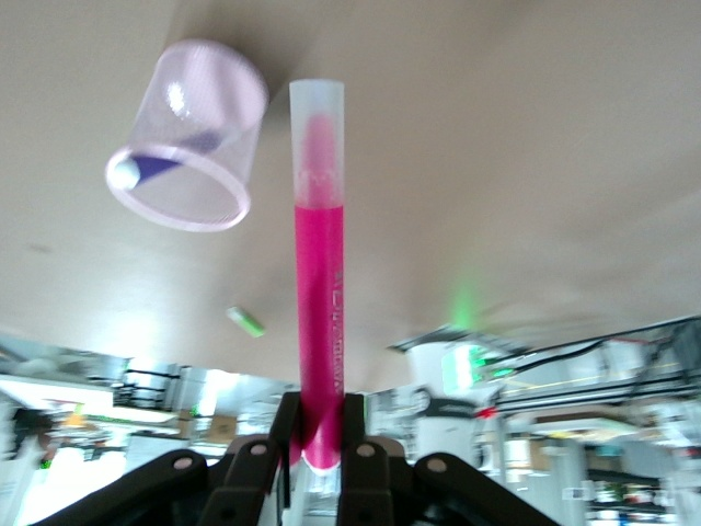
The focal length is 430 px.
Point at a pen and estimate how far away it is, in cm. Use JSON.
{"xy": [318, 263], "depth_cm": 12.6}
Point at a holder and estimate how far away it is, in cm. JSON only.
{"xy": [217, 98], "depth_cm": 27.3}
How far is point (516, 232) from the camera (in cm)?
47.7
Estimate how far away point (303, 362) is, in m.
0.140
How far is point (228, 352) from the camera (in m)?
1.066
